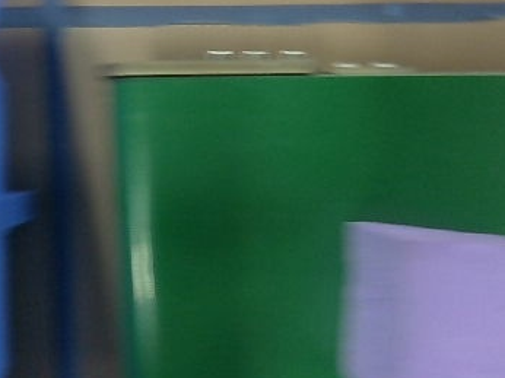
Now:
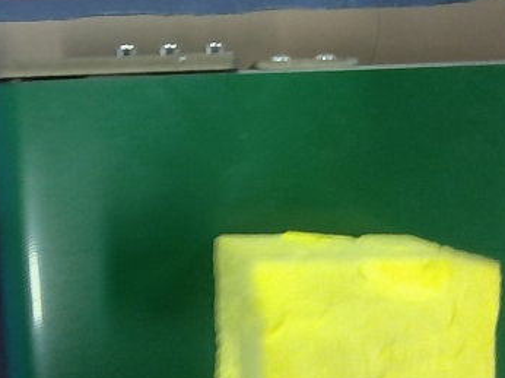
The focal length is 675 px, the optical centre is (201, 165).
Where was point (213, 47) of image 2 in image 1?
[285, 54]
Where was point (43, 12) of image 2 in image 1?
[132, 20]
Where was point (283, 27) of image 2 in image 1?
[338, 37]
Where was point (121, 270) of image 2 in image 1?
[215, 239]
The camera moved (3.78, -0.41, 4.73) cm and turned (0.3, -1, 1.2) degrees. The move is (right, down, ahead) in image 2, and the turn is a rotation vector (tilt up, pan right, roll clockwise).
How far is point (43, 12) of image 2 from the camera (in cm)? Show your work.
Same point in image 1: (132, 20)
Lens distortion: small
Without the rotation = (132, 20) rotated by (-0.3, 1, -1.2) degrees = (141, 25)
Shift in x = 141 - 43 = 98 px
Pixels from centre = 141 - 201 = -60 px
Depth = (focal length * move right - pixels from centre * move ahead) / shift = (675 * 3.78 - (-60) * 4.73) / 98 = (2551.5 - (-283.8)) / 98 = 2835.3 / 98 = 28.9 cm
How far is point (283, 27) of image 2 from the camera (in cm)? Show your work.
Same point in image 1: (338, 37)
Lens distortion: small
Without the rotation = (338, 37) rotated by (-0.3, 1, -1.2) degrees = (347, 37)
Shift in x = 347 - 283 = 64 px
Pixels from centre = 347 - 201 = 146 px
Depth = (focal length * move right - pixels from centre * move ahead) / shift = (675 * 3.78 - 146 * 4.73) / 64 = (2551.5 - 690.58) / 64 = 1860.92 / 64 = 29.1 cm
